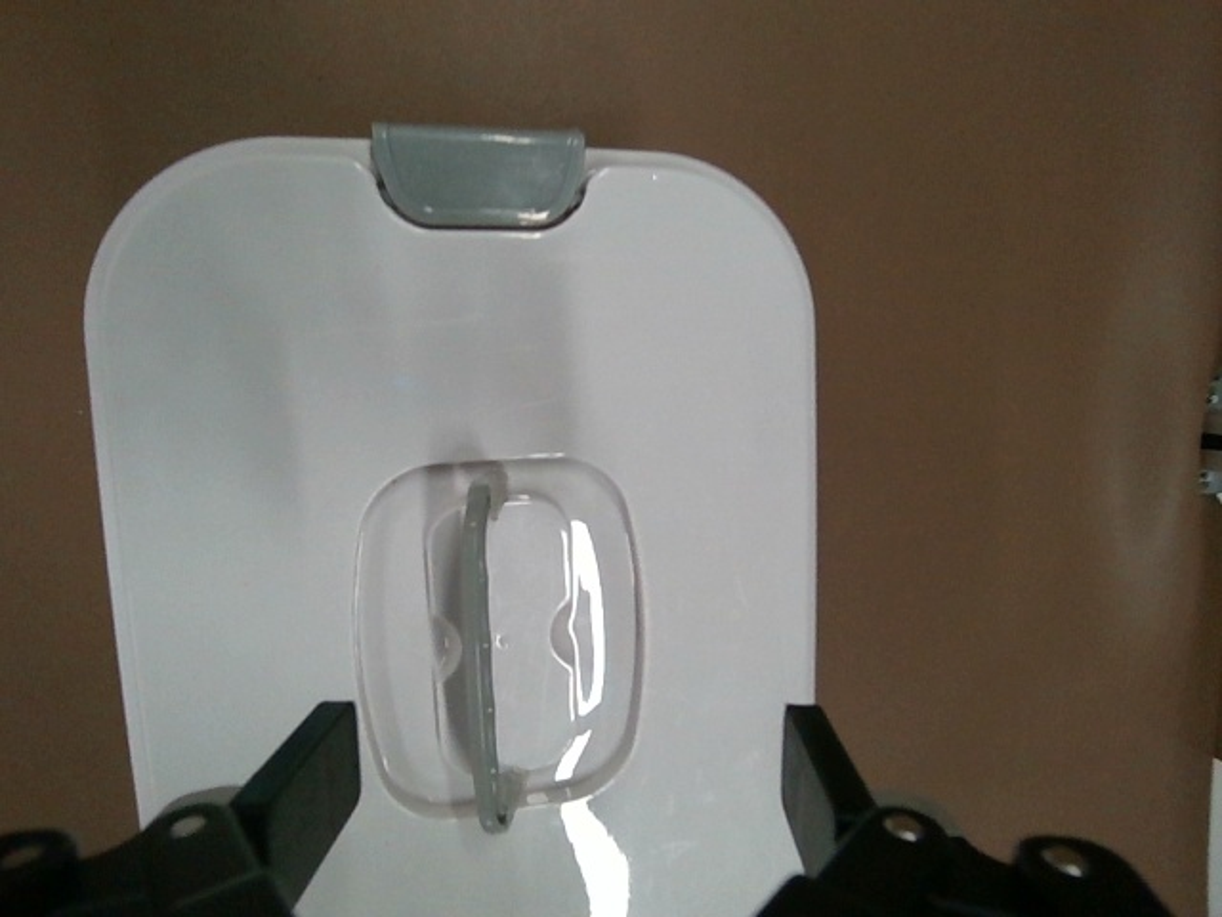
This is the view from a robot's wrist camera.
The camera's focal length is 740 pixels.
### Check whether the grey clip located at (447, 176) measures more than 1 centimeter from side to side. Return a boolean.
true

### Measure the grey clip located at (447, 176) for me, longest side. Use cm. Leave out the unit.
6.2

